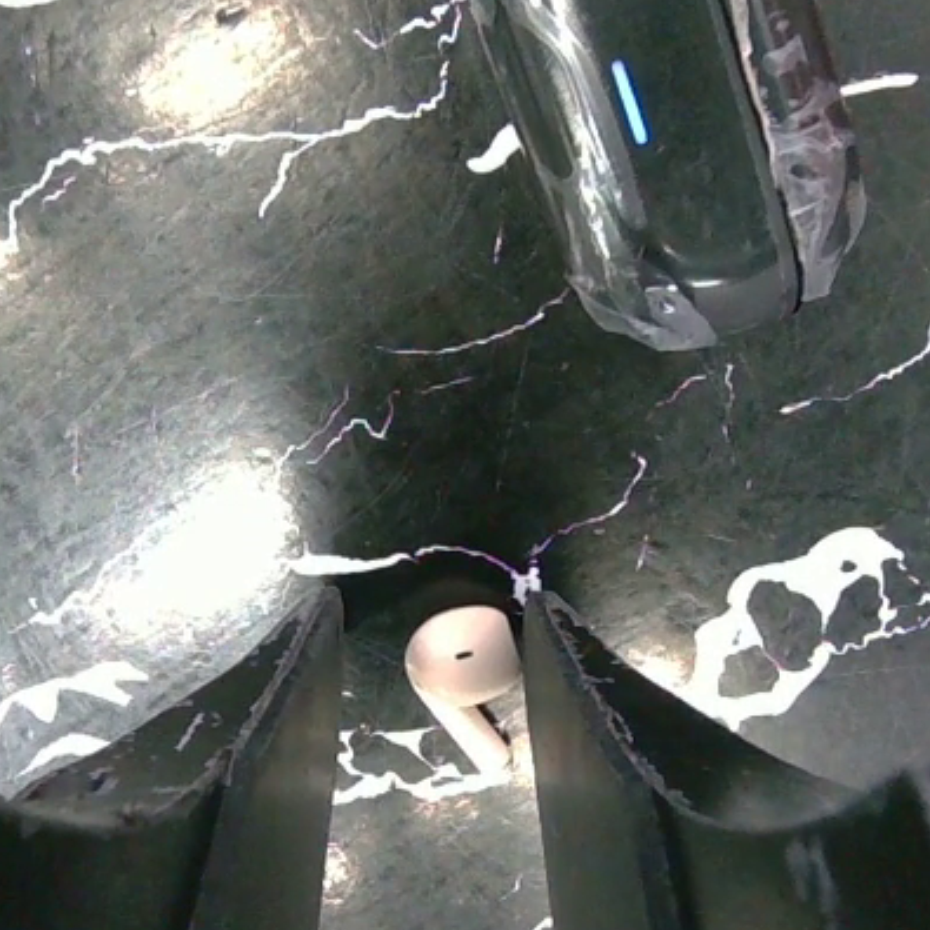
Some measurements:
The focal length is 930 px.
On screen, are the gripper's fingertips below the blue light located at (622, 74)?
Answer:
yes
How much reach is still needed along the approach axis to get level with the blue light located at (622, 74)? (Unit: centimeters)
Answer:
about 2.6 cm
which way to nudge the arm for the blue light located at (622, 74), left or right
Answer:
right
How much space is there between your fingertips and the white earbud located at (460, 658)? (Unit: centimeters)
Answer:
about 1.0 cm
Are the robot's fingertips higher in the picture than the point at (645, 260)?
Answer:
no
